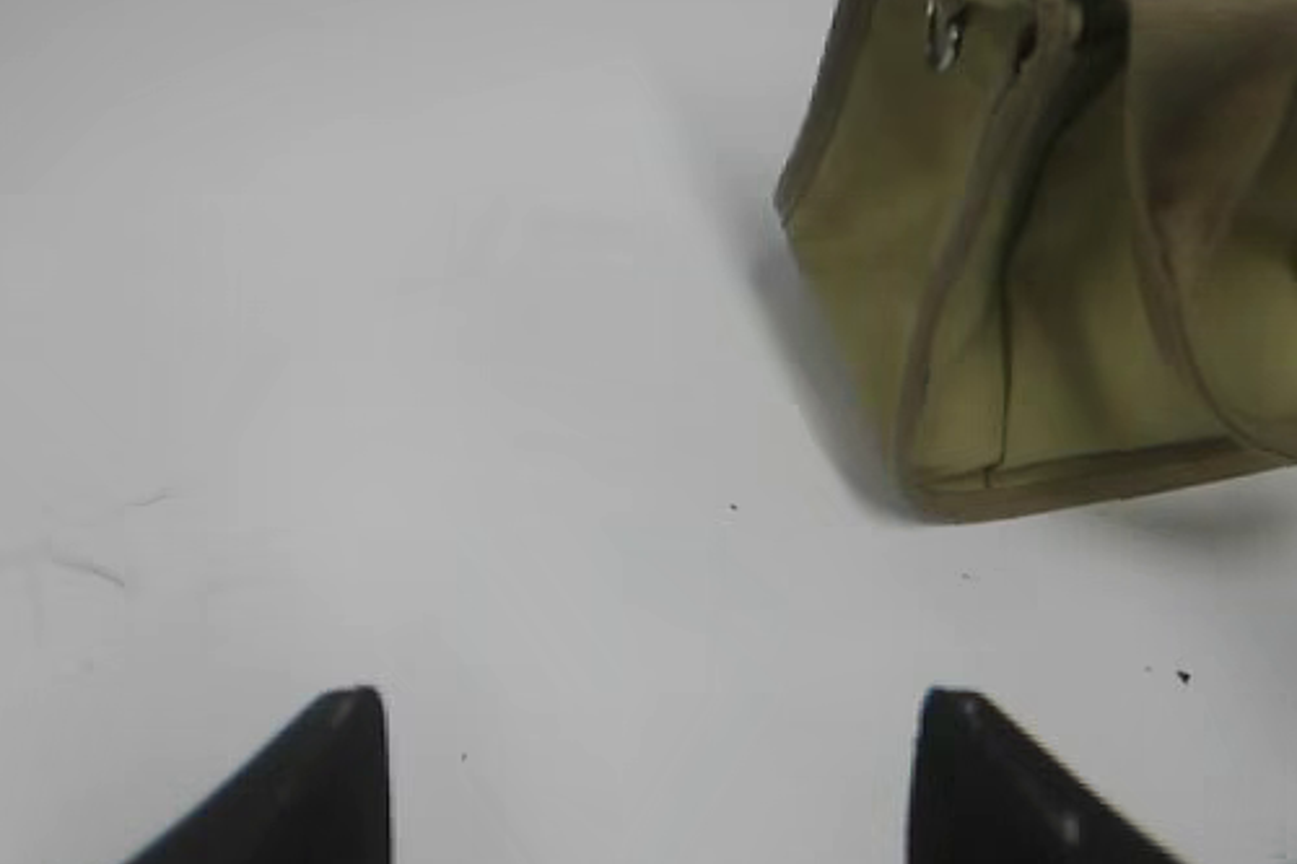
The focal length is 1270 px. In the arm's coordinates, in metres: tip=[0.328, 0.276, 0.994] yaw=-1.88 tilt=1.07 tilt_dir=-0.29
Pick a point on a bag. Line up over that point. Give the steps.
Bag: pixel (1090, 252)
Where the gripper would land: below the image
Gap right in the image ~ 0.121 m
Gap up in the image ~ 0.218 m
Image right, in the arm's axes = (cos(yaw), sin(yaw)) = (cos(-1.88), sin(-1.88)) = (-0.304, -0.953)
Image up, in the arm's axes = (-sin(yaw), cos(yaw)) = (0.953, -0.304)
Move = gap right * image right + gap up * image up = 0.121 * (-0.304, -0.953) + 0.218 * (0.953, -0.304) = (0.171, -0.182) m
Goal = tip + move = (0.328, 0.276) + (0.171, -0.182) = (0.499, 0.094) m
Distance to move = sqrt(0.171**2 + (-0.182)**2) = 0.250 m
Already lined up (within 0.02 m)? 0.250 >= 0.02, so no
